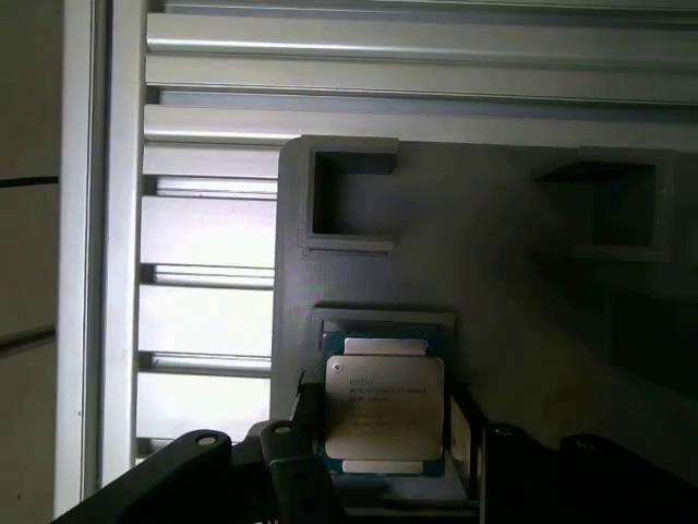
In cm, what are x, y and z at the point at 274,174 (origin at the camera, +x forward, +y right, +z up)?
(18.9, -3.3, 4.1)

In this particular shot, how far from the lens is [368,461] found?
0.507 ft

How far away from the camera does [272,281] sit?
19.1 cm

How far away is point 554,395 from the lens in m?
0.185

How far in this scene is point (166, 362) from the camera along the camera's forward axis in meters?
0.195

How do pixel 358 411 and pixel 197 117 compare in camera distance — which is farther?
pixel 197 117

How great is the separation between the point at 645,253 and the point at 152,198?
19.4cm

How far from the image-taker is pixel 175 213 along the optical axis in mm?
190

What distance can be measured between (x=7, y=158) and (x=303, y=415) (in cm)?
120.1

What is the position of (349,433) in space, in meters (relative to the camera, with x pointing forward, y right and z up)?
(0.153, 0.000, -0.059)

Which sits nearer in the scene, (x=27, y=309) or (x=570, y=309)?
(x=570, y=309)

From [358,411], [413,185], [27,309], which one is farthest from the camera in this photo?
[27,309]

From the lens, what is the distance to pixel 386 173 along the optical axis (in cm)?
18.0

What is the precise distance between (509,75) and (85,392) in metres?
0.235

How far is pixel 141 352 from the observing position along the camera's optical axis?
194 mm

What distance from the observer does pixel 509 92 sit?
0.186m

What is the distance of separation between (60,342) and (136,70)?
0.411ft

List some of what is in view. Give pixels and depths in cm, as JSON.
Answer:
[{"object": "tray", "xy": [502, 274], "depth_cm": 18.3}, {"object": "cpu", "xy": [383, 406], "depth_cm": 15.3}]
